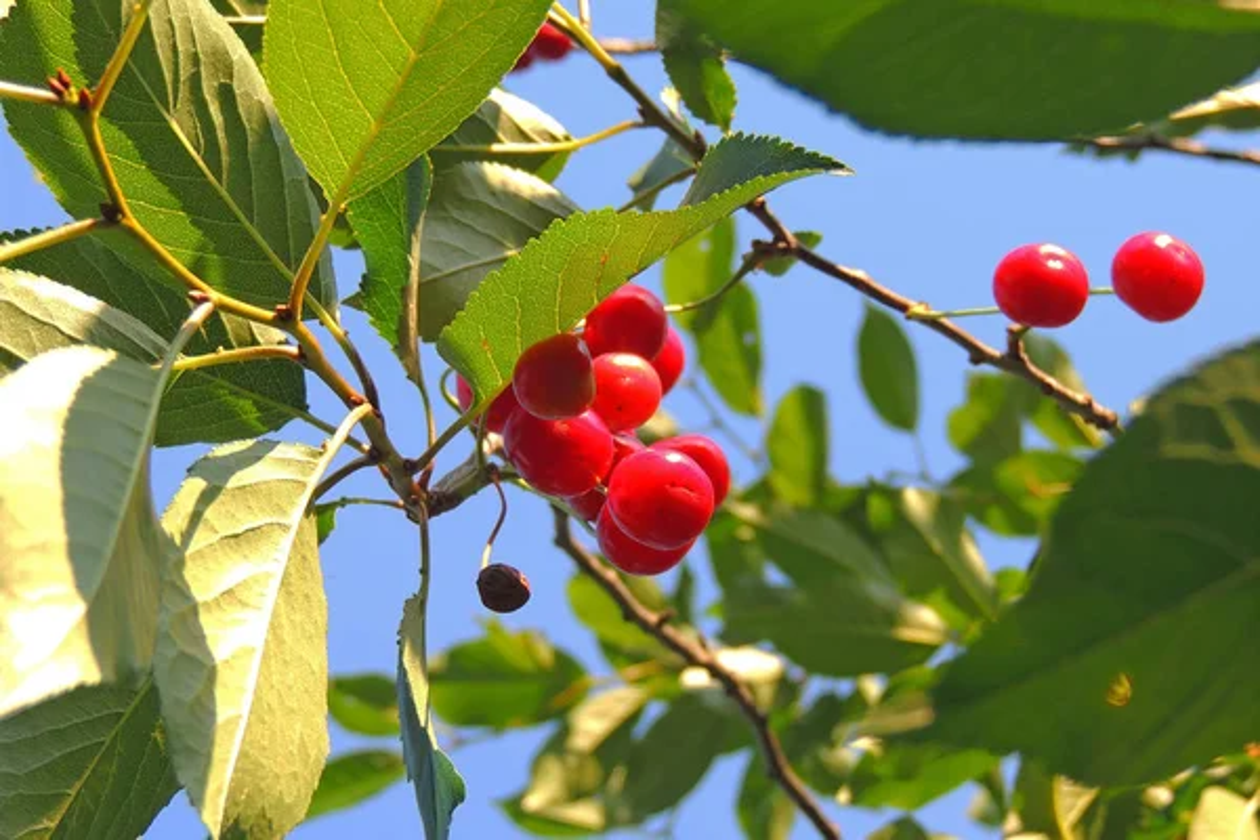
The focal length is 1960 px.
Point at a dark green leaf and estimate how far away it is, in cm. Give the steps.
Position in the image: (603, 261)
Edges: (444, 353), (796, 148)
Span in the image = √((796 - 444)² + (353 - 148)²) = 407 px
Real span ≈ 4.3 cm
Distance from the camera = focal length × real span / span in the image = 1960 × 4.3 / 407 = 20.7 cm
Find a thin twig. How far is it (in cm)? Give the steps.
Position in the image: (969, 341)
Edges: (792, 248), (1116, 425)
Span in the image = √((1116 - 792)² + (425 - 248)²) = 369 px
Real span ≈ 5.4 cm
Distance from the camera = focal length × real span / span in the image = 1960 × 5.4 / 369 = 28.7 cm
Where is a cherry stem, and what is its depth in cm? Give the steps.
Position in the image: (973, 311)
Edges: (906, 316), (1114, 290)
Span in the image = √((1114 - 906)² + (316 - 290)²) = 210 px
Real span ≈ 3.0 cm
Distance from the camera = focal length × real span / span in the image = 1960 × 3.0 / 210 = 28.0 cm
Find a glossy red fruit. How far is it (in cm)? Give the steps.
Position in the image: (559, 452)
Edges: (505, 442), (612, 460)
Span in the image = √((612 - 505)² + (460 - 442)²) = 109 px
Real span ≈ 1.3 cm
Distance from the camera = focal length × real span / span in the image = 1960 × 1.3 / 109 = 23.4 cm
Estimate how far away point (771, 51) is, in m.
0.14
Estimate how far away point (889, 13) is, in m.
0.14
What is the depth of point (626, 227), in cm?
19.9
